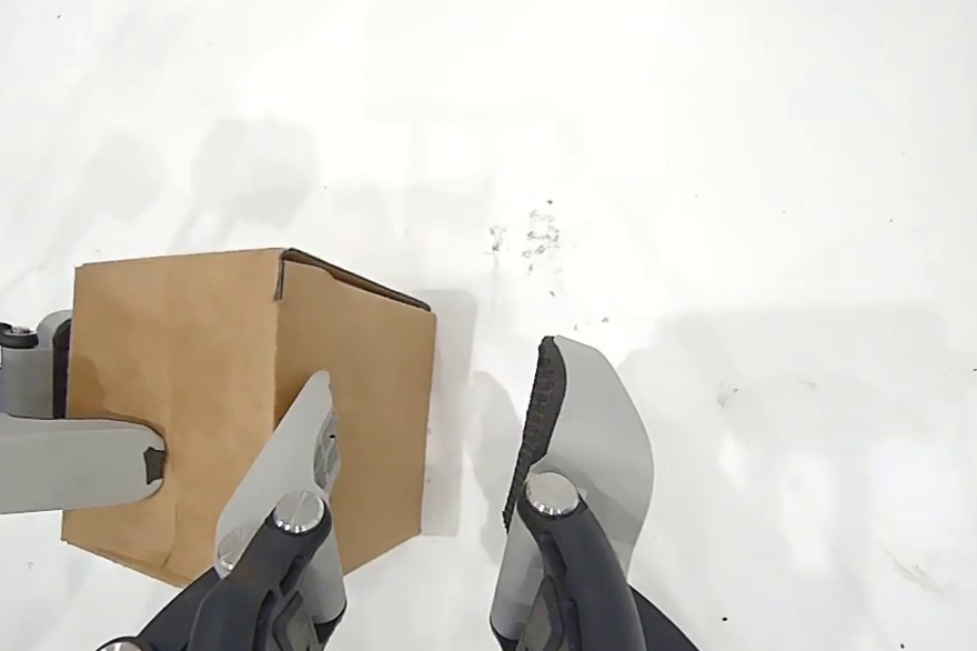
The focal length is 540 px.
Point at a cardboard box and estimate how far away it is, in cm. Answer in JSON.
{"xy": [197, 348], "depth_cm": 13.4}
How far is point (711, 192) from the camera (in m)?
0.155
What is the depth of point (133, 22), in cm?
27.3
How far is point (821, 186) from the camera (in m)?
0.142
